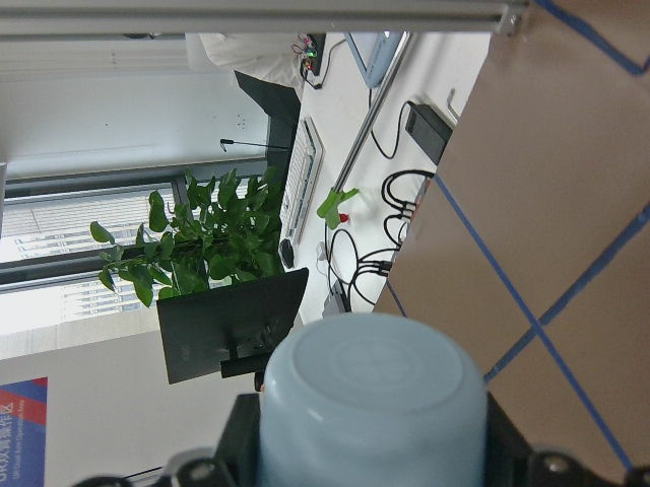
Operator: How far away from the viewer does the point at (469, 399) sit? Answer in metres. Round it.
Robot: 0.12
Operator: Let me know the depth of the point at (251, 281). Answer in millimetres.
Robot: 966
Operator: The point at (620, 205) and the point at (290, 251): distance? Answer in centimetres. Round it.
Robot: 126
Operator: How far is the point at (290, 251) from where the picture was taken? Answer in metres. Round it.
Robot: 1.60
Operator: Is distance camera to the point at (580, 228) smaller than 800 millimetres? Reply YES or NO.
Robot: YES
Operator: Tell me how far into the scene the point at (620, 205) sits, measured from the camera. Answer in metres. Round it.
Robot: 0.39
